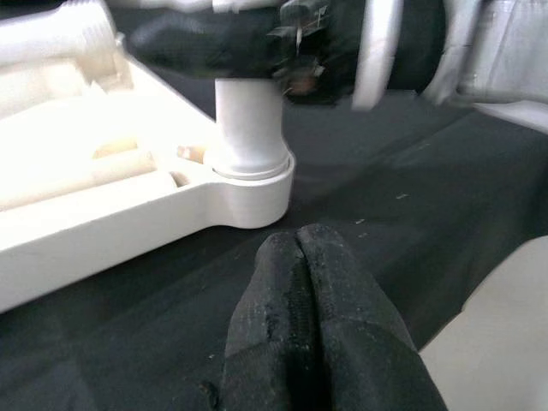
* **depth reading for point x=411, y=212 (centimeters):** 22.7
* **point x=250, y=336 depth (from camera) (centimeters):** 6.1
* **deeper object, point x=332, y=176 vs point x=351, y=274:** point x=332, y=176
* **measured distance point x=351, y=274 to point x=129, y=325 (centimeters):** 13.0
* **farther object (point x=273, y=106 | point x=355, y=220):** point x=355, y=220
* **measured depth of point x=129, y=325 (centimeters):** 16.1
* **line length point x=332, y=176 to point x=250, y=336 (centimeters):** 19.9
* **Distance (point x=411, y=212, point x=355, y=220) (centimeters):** 3.9
